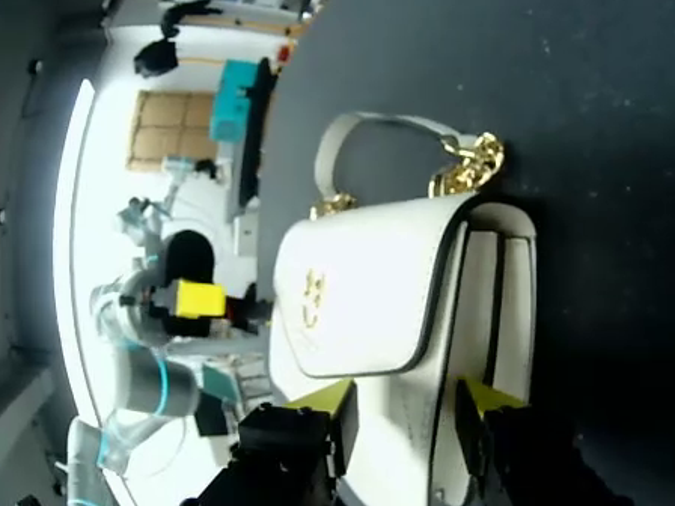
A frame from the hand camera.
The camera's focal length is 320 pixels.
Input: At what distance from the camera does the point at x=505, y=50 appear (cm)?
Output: 11.5 cm
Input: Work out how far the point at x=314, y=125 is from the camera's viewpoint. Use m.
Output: 0.367 m
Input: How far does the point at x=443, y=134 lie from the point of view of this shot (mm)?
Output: 147 mm
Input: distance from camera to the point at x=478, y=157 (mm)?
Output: 123 mm
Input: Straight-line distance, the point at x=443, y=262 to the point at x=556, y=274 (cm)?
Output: 4.7 cm
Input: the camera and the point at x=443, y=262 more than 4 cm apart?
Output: yes
